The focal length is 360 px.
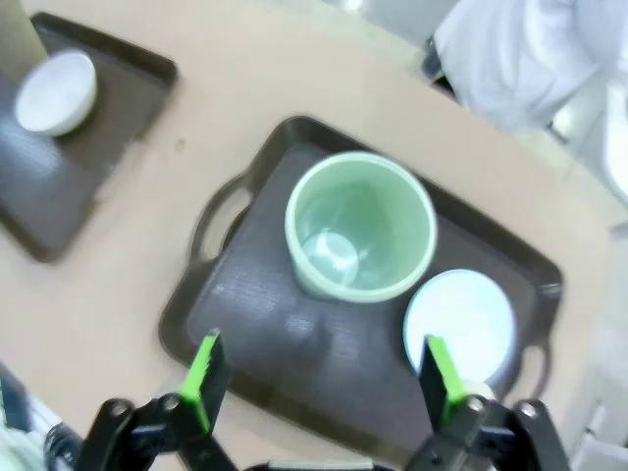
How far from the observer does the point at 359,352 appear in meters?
0.347

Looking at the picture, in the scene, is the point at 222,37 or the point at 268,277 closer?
the point at 268,277

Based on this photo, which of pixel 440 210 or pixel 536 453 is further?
pixel 440 210

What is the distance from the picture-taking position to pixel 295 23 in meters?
0.426

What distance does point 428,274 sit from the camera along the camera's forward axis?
369mm

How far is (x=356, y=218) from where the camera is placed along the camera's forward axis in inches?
11.89

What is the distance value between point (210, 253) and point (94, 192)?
0.163 meters

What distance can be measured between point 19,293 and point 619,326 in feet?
7.367

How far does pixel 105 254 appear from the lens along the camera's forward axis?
0.343 meters

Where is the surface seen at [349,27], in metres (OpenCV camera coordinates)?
(0.166, -1.028, 1.491)

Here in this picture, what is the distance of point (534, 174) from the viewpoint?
0.418 metres

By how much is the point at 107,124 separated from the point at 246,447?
40.1cm

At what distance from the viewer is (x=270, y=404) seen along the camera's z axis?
0.313 meters

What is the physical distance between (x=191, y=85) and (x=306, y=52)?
0.497 ft

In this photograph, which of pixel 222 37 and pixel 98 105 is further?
pixel 222 37

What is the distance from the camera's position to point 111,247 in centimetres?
34.5

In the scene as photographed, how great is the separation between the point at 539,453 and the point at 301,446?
1.023ft

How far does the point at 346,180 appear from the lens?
236 mm

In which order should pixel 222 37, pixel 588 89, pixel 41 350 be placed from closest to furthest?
pixel 41 350
pixel 222 37
pixel 588 89

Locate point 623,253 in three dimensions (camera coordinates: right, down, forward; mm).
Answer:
(1685, 57, 1426)

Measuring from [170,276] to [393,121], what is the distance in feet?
1.016

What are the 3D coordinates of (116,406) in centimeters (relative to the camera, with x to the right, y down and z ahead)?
(-6.0, 4.9, 8.8)

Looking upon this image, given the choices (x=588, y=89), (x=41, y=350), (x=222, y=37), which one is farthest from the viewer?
(x=588, y=89)
